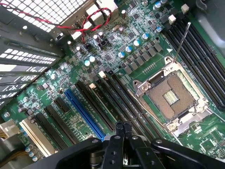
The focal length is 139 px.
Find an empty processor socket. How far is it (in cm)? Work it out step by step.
Pixel: (172, 96)
Opposite edges: (159, 81), (182, 114)
Size in pixels = √((182 − 159)² + (114 − 81)²) = 40 px
Real size ≈ 5.8 cm
Distance = focal length × real size / size in pixels = 139 × 5.8 / 40 = 20.2 cm
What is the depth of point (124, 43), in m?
0.199
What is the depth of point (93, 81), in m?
0.207
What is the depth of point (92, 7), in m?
0.170
